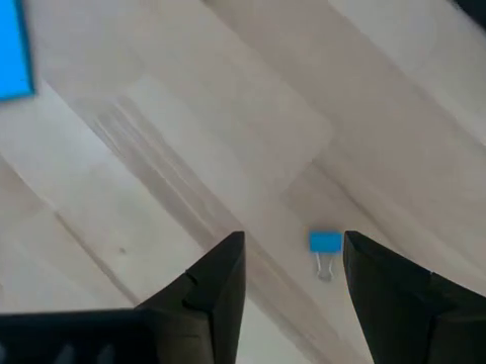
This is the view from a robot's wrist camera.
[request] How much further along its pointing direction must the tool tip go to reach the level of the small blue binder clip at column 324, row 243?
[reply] 4.5 cm
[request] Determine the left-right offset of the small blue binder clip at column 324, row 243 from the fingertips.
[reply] 1.9 cm right
